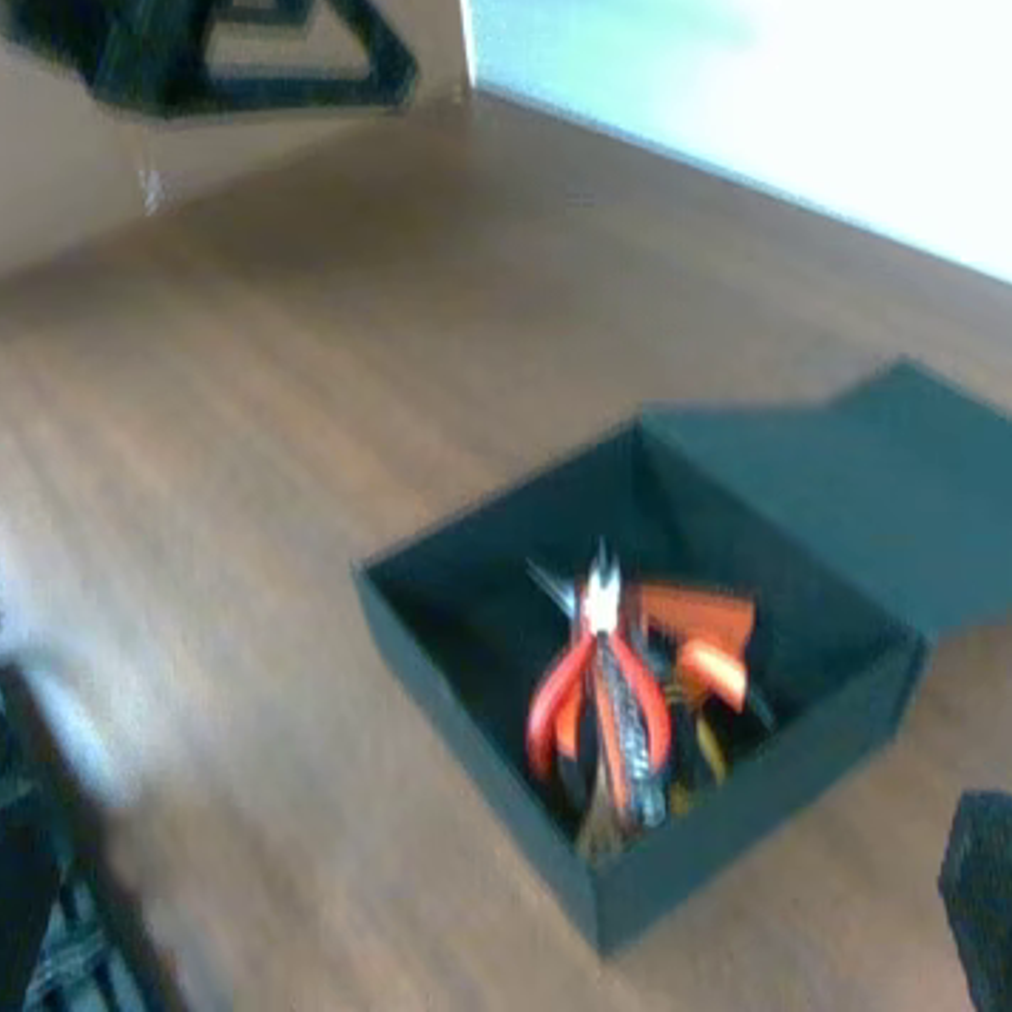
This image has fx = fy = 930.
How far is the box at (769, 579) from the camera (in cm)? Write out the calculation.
Actual span: about 20.5 cm
Edge pixels: (643, 414), (888, 734)
Span in the image = sqrt((888 - 643)^2 + (734 - 414)^2) = 403 px
Depth = focal length * actual span / span in the image = 930 * 20.5 / 403 = 47.3 cm
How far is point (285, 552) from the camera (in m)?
0.588
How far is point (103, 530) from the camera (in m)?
0.623
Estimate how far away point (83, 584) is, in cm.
58.7
